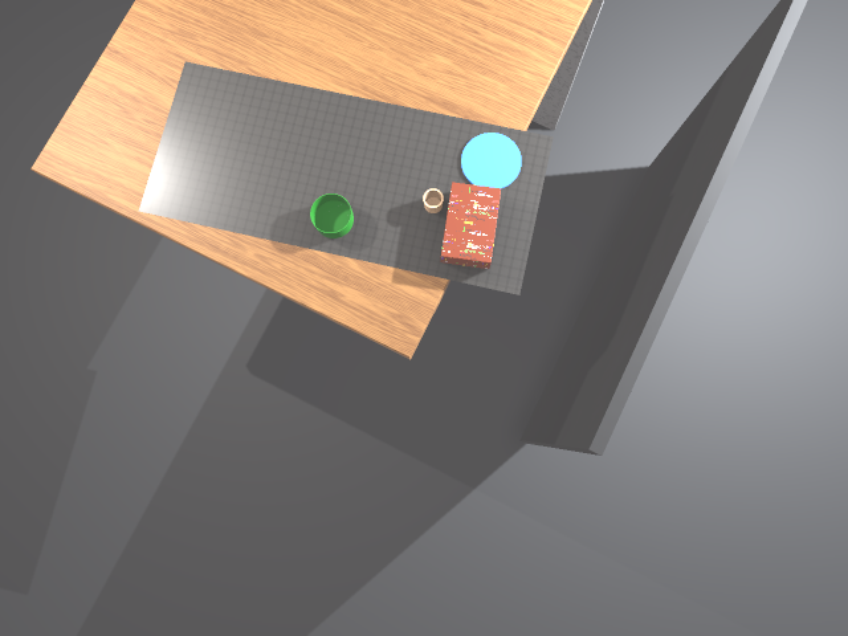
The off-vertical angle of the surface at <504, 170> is 90 deg.
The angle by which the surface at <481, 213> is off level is 0 deg.
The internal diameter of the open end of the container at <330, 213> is 6.5 centimeters.
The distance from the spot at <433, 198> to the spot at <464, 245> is 11.2 centimeters.
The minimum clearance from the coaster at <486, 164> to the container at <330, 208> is 19.7 centimeters.
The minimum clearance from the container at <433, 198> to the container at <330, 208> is 11.7 centimeters.
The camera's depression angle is 80 deg.
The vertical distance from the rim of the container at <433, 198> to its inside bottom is 2.9 centimeters.
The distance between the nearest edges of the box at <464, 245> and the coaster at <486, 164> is 0.9 centimeters.
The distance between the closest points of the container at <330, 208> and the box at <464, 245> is 15.3 centimeters.
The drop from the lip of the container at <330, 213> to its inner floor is 2.9 centimeters.
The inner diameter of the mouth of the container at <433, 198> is 2.7 centimeters.
